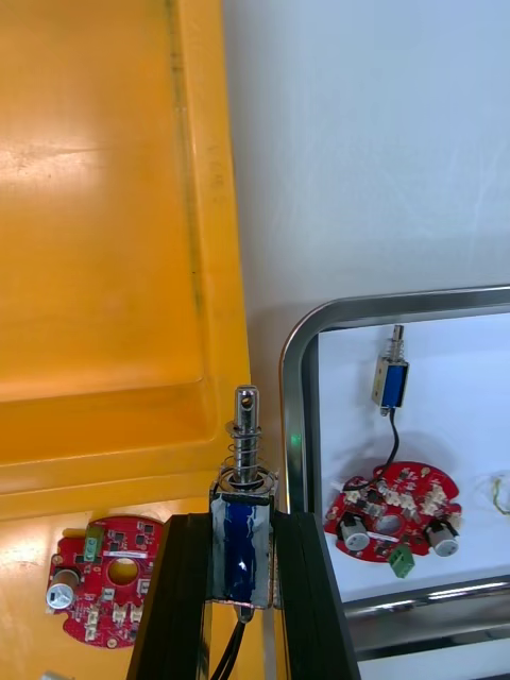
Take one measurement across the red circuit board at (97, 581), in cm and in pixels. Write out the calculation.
Real size ≈ 8.6 cm
Edges: (83, 642), (114, 516)
Size in the image = √((114 − 83)² + (642 − 516)²) = 130 px
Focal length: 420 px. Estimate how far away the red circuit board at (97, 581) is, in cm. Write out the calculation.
Depth = focal length × real size ÷ size in the image = 420 × 8.6 ÷ 130 = 27.8 cm
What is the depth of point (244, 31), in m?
0.216
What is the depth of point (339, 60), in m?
0.224
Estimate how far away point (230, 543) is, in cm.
9.6
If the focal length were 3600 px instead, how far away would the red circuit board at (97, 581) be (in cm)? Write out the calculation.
Depth = focal length × real size ÷ size in the image = 3600 × 8.6 ÷ 130 = 238.2 cm
